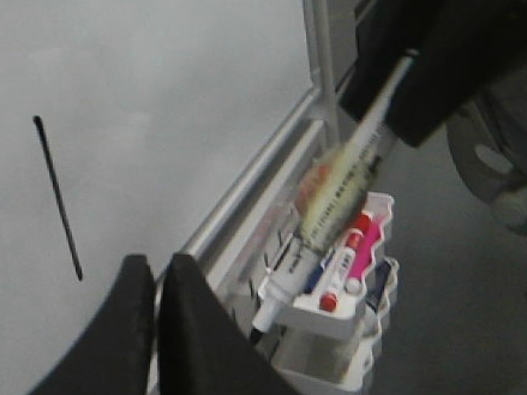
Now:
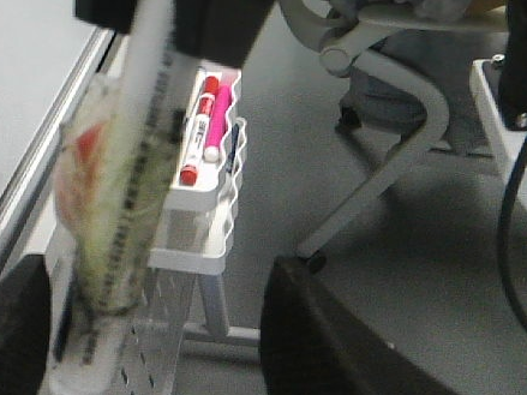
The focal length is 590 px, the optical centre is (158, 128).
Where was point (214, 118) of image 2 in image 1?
[360, 253]
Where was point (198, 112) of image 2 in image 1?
[346, 245]
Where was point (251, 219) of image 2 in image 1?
[416, 380]
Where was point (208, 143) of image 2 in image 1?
[351, 275]
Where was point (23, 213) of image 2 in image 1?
hidden
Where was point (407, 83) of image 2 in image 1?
out of view
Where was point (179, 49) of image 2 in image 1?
moved
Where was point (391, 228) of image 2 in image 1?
out of view
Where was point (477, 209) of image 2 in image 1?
out of view
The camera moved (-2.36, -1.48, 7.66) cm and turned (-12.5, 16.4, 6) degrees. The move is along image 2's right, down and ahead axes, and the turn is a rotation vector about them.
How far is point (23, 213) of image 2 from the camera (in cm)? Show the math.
In image 1: hidden, so can't triangulate
Depth by eye: about 29.5 cm
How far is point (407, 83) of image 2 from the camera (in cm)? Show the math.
In image 1: out of view, so can't triangulate
Depth by eye: about 83.4 cm
